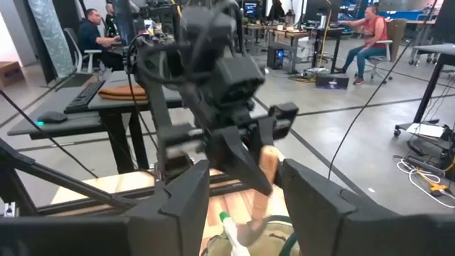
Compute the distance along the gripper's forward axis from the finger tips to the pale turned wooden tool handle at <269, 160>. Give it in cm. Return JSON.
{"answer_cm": 11.1}
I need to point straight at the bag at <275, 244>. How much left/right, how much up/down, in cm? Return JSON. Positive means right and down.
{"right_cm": 8.4, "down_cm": 30.2}
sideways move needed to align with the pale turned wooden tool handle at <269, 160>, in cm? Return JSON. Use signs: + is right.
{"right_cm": 3.3}
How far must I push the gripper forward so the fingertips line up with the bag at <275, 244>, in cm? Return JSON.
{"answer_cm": 23.6}
